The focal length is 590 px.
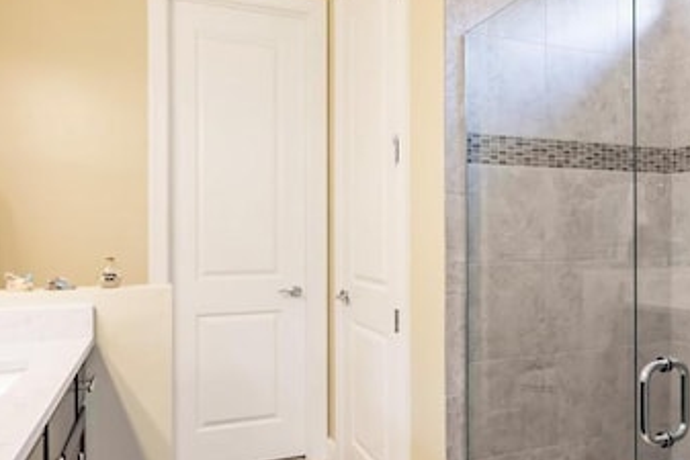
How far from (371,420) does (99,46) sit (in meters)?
2.07

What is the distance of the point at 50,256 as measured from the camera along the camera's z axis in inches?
110

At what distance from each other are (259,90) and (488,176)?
5.16ft

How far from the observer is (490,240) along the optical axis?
184 centimetres

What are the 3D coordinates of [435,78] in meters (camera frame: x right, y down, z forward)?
(0.31, -0.49, 1.91)

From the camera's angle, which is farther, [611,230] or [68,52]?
[68,52]

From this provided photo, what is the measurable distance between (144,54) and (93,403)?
1687mm

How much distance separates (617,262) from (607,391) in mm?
393

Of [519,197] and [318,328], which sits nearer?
[519,197]

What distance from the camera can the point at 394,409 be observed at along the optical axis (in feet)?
7.27

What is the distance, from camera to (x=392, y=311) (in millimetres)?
2226

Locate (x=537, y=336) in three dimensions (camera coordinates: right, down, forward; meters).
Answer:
(0.62, 0.34, 1.79)

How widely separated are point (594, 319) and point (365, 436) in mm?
1241

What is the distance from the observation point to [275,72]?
3.07 m

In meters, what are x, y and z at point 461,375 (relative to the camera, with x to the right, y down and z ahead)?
(0.38, 0.47, 1.84)

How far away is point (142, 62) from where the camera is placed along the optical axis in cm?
289

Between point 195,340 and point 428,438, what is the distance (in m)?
1.46

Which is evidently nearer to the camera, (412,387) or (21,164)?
(412,387)

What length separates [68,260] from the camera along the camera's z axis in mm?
2817

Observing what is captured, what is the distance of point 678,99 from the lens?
1829mm

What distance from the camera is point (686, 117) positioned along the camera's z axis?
1.83 metres

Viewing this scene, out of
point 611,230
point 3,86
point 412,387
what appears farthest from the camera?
point 3,86

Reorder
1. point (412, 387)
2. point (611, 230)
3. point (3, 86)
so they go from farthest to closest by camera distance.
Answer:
point (3, 86) → point (412, 387) → point (611, 230)
